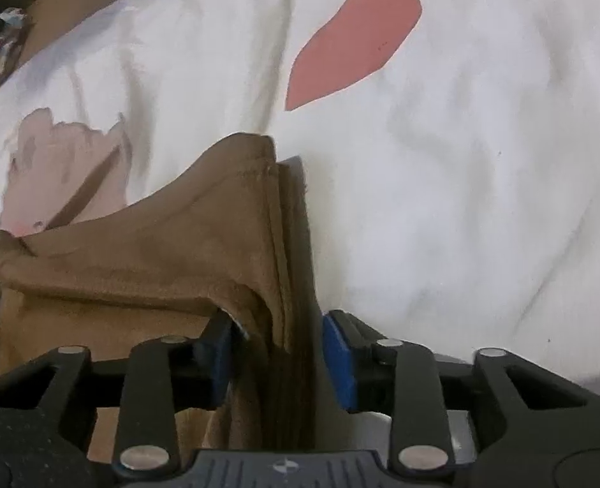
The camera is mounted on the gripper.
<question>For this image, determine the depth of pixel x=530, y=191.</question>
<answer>14.0 centimeters</answer>
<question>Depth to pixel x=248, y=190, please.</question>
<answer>15.8 centimeters</answer>
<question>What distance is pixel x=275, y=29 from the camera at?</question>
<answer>22.3 centimeters</answer>
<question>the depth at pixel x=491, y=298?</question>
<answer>14.0 centimeters</answer>
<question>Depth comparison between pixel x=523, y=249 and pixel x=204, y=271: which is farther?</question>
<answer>pixel x=204, y=271</answer>
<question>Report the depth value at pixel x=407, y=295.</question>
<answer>15.6 centimeters</answer>
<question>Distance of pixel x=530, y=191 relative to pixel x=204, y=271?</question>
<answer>11.2 centimeters</answer>
